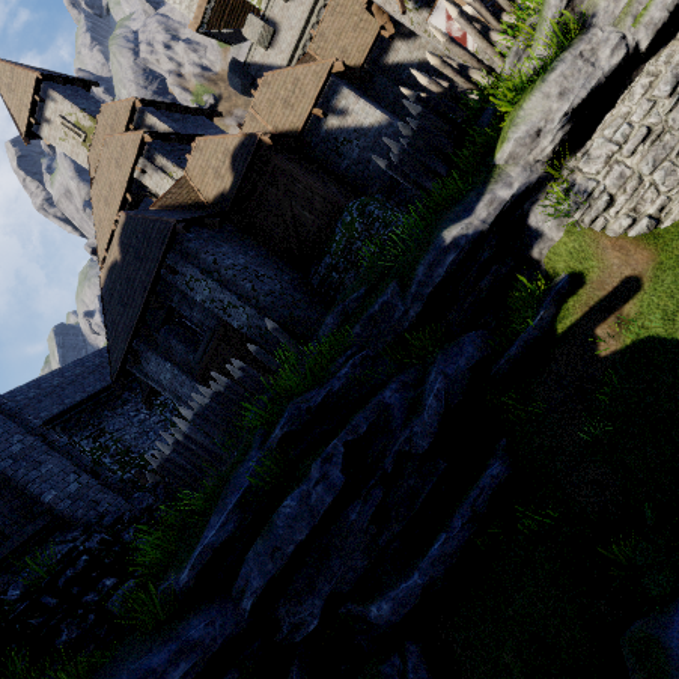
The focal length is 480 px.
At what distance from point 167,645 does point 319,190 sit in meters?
13.8

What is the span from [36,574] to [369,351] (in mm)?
7307

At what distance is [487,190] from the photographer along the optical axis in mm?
10024

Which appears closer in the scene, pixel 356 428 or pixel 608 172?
pixel 356 428

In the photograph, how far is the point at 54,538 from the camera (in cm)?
995

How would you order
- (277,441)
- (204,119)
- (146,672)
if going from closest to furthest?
(146,672), (277,441), (204,119)

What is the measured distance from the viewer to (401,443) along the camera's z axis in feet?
27.2

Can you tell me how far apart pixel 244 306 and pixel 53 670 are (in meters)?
10.4

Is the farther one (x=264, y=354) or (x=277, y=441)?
(x=264, y=354)

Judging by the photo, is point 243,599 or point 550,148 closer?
point 243,599

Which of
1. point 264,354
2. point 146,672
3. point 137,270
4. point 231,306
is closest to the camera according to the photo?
point 146,672

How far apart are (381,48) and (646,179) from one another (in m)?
15.1

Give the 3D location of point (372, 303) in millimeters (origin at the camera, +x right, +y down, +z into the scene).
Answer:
(775, -786, 10729)

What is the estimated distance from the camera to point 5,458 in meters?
10.7

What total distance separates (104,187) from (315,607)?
23.1m

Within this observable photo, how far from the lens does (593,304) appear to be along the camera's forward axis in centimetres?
933

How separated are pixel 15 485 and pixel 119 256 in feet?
32.8

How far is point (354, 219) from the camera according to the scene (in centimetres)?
1625

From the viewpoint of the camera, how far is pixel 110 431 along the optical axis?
27941 millimetres

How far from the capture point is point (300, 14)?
104 ft

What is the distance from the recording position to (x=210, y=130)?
2852 centimetres

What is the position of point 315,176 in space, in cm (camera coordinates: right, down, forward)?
(-80, -589, 1793)

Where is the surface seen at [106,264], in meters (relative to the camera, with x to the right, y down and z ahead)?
(-8.81, -2.83, 19.36)
